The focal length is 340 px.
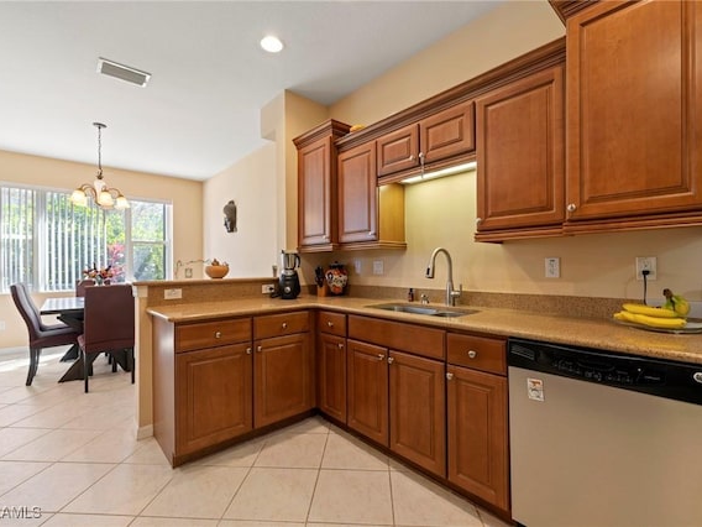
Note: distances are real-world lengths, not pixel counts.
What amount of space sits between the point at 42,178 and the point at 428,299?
5485 mm

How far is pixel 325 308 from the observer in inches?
96.4

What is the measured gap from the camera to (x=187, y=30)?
2.31 metres

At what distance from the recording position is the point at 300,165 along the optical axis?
3.13 metres

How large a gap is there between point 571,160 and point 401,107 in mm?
1565

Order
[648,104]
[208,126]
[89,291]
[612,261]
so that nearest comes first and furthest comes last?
[648,104]
[612,261]
[89,291]
[208,126]

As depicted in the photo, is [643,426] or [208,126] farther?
[208,126]

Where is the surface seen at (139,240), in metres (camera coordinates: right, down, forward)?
(-3.52, -0.38, 5.67)

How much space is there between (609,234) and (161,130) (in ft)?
14.4

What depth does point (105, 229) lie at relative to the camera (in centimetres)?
530

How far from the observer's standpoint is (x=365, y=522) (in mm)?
1559

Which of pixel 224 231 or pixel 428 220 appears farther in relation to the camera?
pixel 224 231

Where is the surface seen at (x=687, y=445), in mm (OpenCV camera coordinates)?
(1052, 569, 1068)

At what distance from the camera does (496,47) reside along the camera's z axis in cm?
218

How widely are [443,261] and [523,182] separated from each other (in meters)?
0.84

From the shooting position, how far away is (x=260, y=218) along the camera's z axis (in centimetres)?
475

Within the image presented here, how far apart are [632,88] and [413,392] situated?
1.70 meters

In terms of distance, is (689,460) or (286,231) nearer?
(689,460)

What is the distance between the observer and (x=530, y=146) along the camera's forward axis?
1.74 metres

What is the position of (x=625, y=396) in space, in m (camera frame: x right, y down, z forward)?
(0.94, 0.45, 1.17)

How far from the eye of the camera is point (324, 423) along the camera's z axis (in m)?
2.52

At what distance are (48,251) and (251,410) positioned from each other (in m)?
4.60

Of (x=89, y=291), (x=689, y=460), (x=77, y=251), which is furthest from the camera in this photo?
(x=77, y=251)
